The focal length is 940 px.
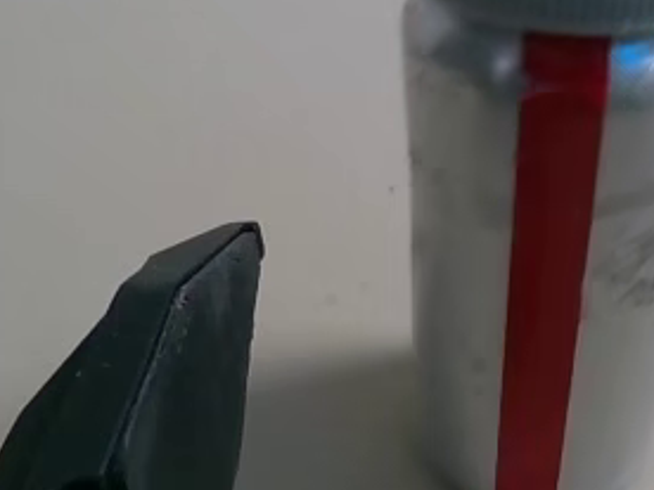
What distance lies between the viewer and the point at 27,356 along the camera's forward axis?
0.223m

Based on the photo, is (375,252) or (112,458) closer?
(112,458)

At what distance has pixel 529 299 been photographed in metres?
0.144

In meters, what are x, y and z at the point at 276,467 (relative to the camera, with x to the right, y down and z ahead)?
(-0.010, 0.045, 0.194)

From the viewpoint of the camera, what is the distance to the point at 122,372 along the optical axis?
90mm

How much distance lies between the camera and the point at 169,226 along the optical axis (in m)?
0.257

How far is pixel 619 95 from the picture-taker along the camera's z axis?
0.396ft

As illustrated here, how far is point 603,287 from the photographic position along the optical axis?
14.2 cm

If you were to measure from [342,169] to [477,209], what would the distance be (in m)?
0.139

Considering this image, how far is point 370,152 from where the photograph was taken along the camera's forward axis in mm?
281

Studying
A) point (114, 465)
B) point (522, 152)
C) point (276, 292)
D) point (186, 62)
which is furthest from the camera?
point (186, 62)

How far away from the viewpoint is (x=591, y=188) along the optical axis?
0.130 metres

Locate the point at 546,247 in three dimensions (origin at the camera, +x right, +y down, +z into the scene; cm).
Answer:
(3.3, 0.0, 13.7)

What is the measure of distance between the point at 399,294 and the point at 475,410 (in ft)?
0.226

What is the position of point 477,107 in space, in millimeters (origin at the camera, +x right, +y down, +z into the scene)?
(21, -19, 128)

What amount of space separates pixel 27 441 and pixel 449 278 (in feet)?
0.264

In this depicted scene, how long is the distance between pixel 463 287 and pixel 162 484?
0.072m

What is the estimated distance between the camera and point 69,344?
0.738ft

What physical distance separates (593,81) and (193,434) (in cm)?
6.7

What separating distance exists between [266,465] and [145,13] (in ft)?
0.704

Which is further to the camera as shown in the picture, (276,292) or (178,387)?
(276,292)

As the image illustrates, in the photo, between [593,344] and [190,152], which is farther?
[190,152]

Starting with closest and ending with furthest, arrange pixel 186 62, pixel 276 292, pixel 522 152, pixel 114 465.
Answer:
pixel 114 465
pixel 522 152
pixel 276 292
pixel 186 62
